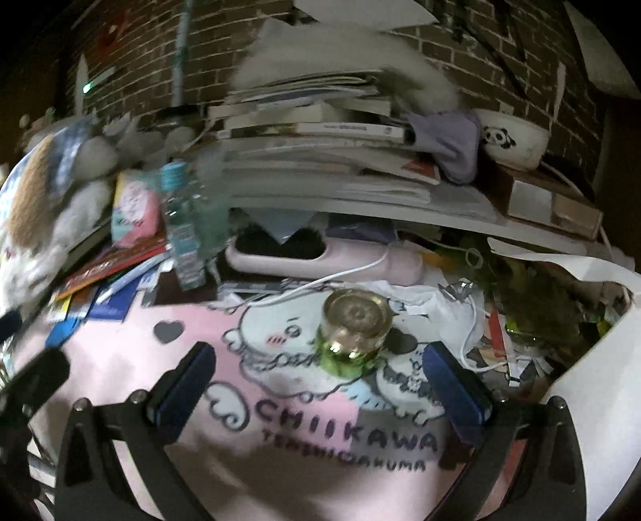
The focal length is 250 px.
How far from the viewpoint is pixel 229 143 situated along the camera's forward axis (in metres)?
0.285

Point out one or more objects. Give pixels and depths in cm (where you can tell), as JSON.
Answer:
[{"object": "panda bowl", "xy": [514, 137]}, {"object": "pink hairbrush", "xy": [320, 257], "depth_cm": 22.4}, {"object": "gold cap", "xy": [353, 336], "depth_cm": 13.9}, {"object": "pink Chiikawa mat", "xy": [280, 424], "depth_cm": 12.9}, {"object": "white container wall", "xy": [601, 384]}]

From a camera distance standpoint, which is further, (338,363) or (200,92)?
(200,92)

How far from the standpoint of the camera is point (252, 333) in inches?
7.22

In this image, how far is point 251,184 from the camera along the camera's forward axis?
0.797ft

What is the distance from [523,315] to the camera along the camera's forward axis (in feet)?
0.663

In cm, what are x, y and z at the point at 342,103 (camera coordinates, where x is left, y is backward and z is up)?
(-2.7, -25.3, 20.7)

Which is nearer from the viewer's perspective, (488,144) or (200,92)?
(488,144)

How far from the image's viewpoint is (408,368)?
6.66 inches

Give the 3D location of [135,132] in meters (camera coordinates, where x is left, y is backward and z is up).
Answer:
(0.306, -0.269, 0.230)

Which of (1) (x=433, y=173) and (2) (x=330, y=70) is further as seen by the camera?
(2) (x=330, y=70)

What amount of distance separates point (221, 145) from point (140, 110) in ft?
2.145

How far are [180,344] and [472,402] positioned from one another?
0.625ft

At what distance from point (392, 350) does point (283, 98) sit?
281 millimetres

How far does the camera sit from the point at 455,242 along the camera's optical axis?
0.287m

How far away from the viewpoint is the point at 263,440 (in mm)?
120

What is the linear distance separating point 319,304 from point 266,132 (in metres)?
0.221

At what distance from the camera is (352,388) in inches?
6.11
